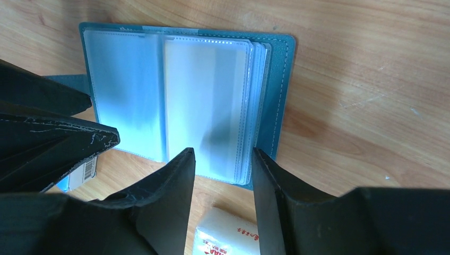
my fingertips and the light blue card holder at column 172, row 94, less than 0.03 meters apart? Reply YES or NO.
NO
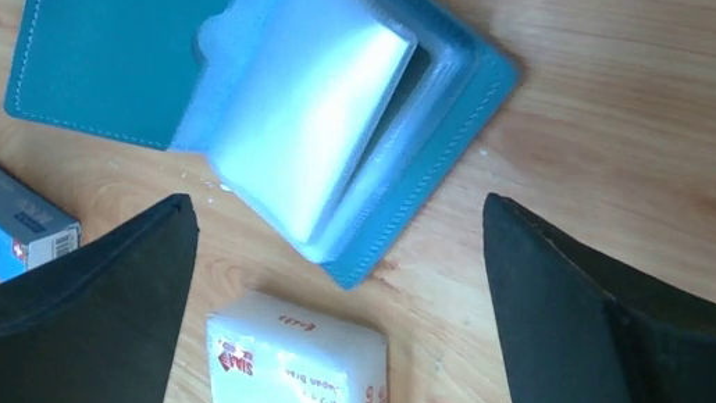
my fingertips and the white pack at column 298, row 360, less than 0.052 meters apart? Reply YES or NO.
NO
